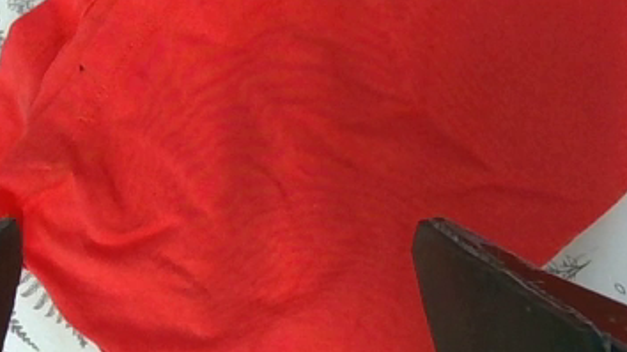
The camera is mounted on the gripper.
Input: Estimate depth: the red cloth at x=392, y=27.
Output: about 27.6 cm
Input: You're trying to reach the red cloth at x=392, y=27. Move left or right?
Output: right
